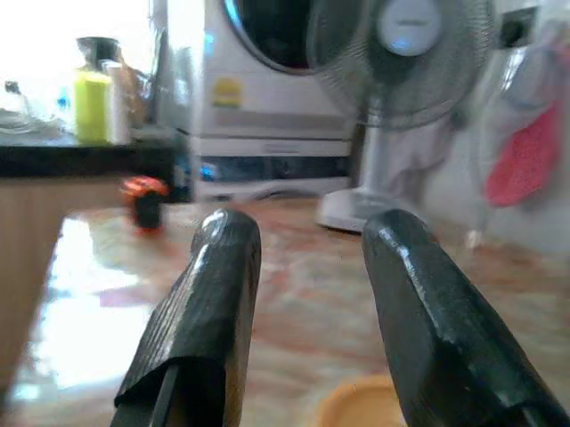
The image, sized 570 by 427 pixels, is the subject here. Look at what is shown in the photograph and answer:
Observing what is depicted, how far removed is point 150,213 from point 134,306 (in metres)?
0.243

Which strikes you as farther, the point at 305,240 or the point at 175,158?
the point at 175,158

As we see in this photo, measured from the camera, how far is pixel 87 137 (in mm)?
1027

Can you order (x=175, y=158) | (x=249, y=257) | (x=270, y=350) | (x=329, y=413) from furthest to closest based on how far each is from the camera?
(x=175, y=158) > (x=270, y=350) > (x=329, y=413) > (x=249, y=257)

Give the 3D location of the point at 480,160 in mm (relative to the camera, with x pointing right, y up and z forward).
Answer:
(479, 126, 895)

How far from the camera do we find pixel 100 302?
1.350ft

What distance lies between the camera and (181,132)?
1.072 metres

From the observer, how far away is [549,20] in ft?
2.343

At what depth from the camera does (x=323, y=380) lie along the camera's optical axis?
321 mm

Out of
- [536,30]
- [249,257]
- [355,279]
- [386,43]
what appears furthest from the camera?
[536,30]

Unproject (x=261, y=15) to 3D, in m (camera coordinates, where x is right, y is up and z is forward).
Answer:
(-0.071, 0.521, 0.957)

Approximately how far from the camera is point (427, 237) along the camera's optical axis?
0.086 m

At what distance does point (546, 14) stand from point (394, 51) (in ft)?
1.177

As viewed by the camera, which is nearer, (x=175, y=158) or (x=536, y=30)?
(x=536, y=30)

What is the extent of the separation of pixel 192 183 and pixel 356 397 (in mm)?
862

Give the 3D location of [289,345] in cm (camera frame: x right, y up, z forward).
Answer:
(0.1, -13.6, 36.3)

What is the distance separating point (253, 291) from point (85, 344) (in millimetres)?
329

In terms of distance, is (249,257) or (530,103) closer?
(249,257)

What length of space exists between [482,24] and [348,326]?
1.835 ft

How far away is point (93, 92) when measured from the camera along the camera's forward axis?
99.1cm

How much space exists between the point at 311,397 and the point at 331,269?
0.838ft

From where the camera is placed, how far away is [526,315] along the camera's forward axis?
1.477ft

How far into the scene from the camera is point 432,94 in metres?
0.662
